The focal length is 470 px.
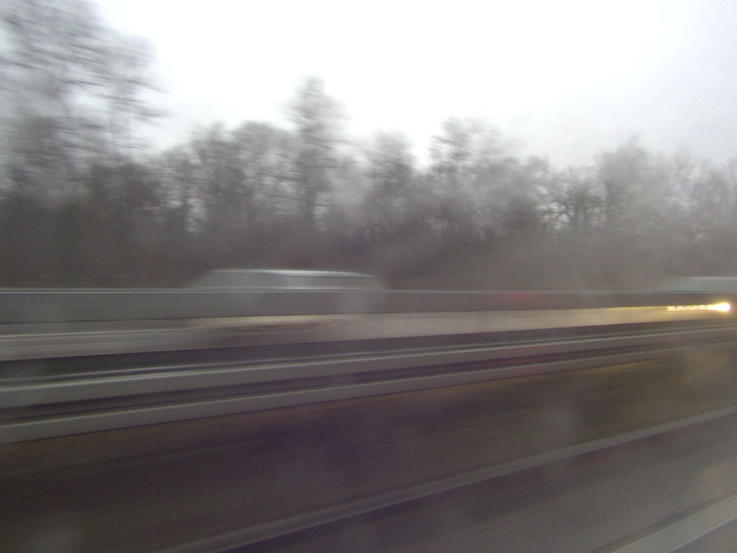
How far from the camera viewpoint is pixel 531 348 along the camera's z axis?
4828 mm

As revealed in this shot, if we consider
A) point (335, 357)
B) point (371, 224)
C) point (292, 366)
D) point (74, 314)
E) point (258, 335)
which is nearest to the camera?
point (74, 314)

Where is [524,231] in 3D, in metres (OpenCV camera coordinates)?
(15.32, -4.24, 47.05)

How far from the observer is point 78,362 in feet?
11.0

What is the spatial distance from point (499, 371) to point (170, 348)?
118 inches

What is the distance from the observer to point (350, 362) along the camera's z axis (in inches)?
146

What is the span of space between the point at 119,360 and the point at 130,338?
0.46 metres

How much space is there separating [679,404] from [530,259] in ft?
138

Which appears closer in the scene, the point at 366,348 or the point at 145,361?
the point at 145,361

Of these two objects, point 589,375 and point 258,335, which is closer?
point 258,335

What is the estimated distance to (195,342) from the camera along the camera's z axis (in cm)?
373

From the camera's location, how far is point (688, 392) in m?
5.73

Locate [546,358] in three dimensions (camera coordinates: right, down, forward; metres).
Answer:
(1.86, 0.82, 4.98)

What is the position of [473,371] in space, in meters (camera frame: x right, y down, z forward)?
(0.97, 0.84, 4.39)

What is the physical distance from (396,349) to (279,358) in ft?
4.41

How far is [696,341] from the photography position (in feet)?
22.6

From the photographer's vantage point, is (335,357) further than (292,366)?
Yes

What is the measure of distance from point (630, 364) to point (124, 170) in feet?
130

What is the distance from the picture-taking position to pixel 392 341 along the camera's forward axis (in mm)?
4872

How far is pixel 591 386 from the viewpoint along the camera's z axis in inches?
229

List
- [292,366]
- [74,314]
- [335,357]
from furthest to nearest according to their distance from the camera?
1. [335,357]
2. [292,366]
3. [74,314]

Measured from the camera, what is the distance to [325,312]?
3.78 m

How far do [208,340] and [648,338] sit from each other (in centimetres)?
530
